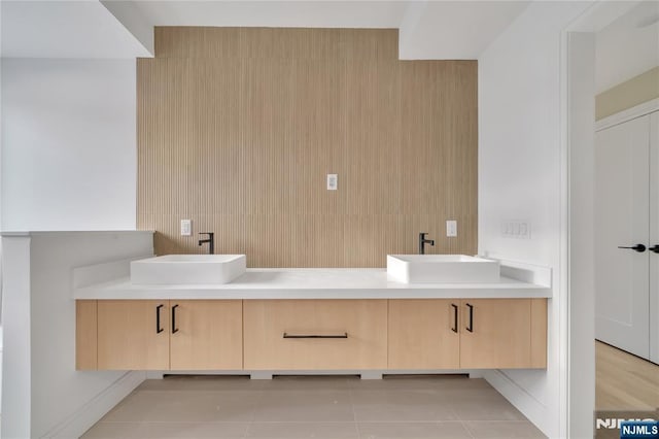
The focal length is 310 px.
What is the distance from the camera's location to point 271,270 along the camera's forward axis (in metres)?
2.10

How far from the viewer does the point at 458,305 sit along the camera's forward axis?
1492 mm

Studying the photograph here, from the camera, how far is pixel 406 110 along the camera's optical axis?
2.22 metres

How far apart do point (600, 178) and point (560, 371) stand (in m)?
2.35

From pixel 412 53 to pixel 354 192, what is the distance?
104 centimetres

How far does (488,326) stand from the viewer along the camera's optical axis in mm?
1498

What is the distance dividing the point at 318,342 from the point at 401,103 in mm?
1710

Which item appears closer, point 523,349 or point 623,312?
point 523,349

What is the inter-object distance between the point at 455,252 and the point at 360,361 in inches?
45.9

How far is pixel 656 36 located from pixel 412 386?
296 centimetres

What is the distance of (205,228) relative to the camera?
86.4 inches

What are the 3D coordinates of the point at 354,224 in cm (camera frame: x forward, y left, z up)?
(222, -18, -3)

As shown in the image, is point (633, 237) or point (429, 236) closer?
point (429, 236)

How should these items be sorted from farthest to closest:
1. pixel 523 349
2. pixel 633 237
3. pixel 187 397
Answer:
pixel 633 237 > pixel 187 397 > pixel 523 349

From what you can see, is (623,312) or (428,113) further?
(623,312)

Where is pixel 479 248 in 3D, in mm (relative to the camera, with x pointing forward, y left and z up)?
(2236, -1092, -214)

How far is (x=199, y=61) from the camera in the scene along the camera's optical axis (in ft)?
7.14

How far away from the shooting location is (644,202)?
256cm

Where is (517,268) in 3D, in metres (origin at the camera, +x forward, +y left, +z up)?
(1.75, -1.07, -0.28)

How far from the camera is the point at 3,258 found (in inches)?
49.2

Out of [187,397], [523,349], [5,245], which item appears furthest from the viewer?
[187,397]

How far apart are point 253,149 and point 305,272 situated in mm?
945

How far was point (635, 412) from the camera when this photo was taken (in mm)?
1761
